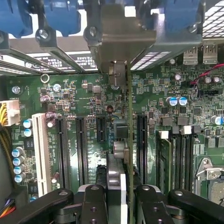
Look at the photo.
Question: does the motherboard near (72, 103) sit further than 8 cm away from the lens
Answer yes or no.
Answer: Yes

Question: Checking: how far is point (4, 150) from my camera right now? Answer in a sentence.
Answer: The camera is 18.4 cm from point (4, 150).

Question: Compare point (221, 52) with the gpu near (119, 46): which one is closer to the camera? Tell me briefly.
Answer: Going with the gpu near (119, 46).

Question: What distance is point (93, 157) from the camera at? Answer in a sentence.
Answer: The camera is 19.3 cm from point (93, 157).

